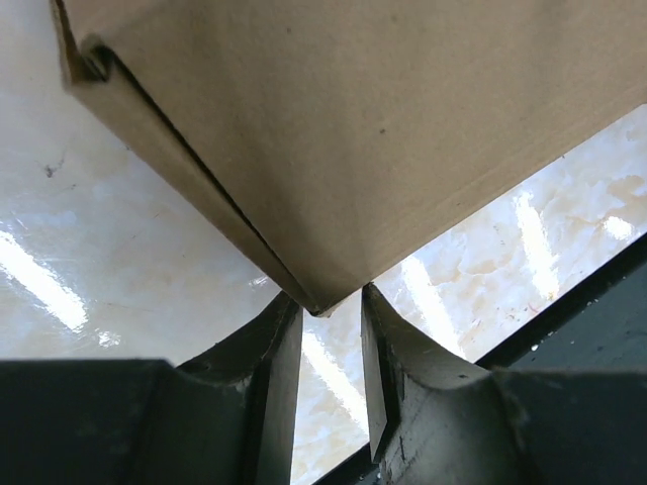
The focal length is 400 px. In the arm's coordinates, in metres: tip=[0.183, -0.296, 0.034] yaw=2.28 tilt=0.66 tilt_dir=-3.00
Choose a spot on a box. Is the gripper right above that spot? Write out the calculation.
Box: at (334, 131)
Spot straight below the gripper: (331, 293)
Offset right in the image ~ -0.008 m
Offset up in the image ~ 0.061 m
Image right, in the arm's axes = (cos(yaw), sin(yaw)) = (cos(2.28), sin(2.28)) = (-0.651, 0.759)
Image up, in the arm's axes = (-sin(yaw), cos(yaw)) = (-0.759, -0.651)
Move = offset right * image right + offset up * image up = -0.008 * (-0.651, 0.759) + 0.061 * (-0.759, -0.651) = (-0.041, -0.046) m
New position = tip + move = (0.183, -0.296) + (-0.041, -0.046) = (0.142, -0.342) m
Distance to move = sqrt((-0.041)**2 + (-0.046)**2) = 0.062 m
Lined up (within 0.02 m)? 0.062 >= 0.02, so no
